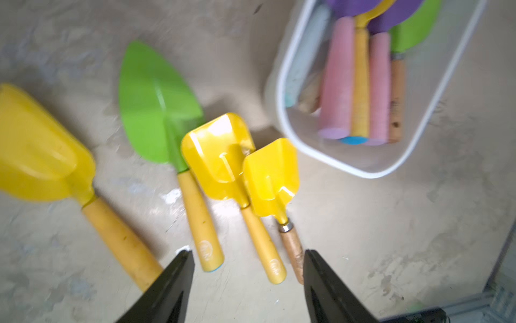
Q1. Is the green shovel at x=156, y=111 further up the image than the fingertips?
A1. yes

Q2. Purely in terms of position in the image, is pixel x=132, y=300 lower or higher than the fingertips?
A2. lower

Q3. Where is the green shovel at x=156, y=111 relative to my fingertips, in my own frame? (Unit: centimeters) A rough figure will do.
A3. 8 to the left; 5 up; 10 forward

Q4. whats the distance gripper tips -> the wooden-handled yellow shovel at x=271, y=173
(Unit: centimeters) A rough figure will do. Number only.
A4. 11

